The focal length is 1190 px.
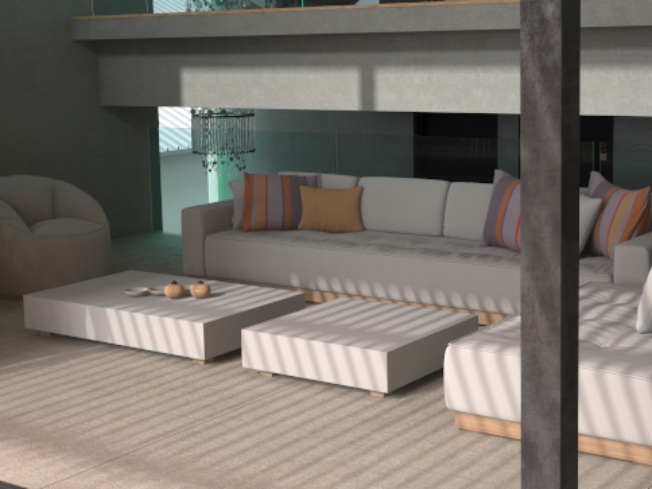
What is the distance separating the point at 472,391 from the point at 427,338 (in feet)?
2.75

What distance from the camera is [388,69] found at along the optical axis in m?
8.64

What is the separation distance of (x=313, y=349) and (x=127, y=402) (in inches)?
37.0

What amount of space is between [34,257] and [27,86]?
2.17 m

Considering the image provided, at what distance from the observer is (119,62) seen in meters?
10.2

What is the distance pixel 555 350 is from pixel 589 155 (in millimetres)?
5285

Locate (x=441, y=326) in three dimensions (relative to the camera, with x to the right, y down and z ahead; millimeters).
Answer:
(595, 422, 6145)

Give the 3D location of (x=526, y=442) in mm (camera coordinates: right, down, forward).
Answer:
(571, 564, 3409)

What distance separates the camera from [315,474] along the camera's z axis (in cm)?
480

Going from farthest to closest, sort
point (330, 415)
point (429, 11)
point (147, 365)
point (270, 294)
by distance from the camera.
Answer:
point (429, 11), point (270, 294), point (147, 365), point (330, 415)

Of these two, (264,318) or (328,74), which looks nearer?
(264,318)

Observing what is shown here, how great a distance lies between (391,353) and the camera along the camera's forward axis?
5.70 metres

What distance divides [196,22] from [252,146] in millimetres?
1322

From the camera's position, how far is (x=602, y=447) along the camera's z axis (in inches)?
192

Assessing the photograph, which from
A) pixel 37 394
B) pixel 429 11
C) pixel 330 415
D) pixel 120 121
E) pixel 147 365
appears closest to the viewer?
pixel 330 415

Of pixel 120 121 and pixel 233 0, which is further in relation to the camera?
pixel 120 121

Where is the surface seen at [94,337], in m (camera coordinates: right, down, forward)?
(-1.32, 0.53, 6.86)

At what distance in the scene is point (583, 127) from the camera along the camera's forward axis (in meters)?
9.74

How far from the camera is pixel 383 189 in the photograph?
8.30 metres

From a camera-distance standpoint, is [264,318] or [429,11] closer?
[264,318]

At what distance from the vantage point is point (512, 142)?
343 inches

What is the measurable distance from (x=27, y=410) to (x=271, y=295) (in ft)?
5.69

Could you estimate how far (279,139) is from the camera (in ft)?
32.8
